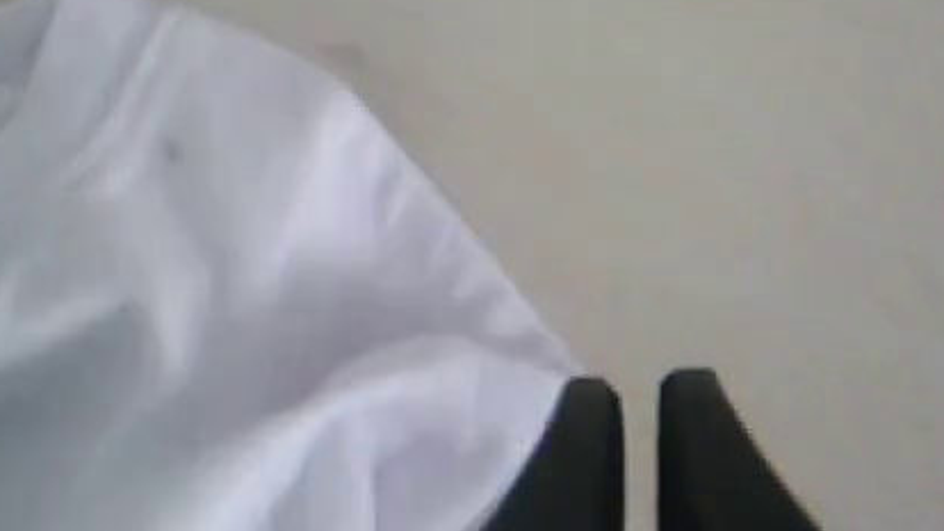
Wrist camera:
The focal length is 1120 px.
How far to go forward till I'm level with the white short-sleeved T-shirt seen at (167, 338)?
Approximately 8.0 cm.
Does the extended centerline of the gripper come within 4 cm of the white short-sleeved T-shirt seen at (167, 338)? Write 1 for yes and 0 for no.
0
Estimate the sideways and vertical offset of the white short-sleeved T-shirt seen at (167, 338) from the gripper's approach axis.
8.6 cm to the left; 2.9 cm down.
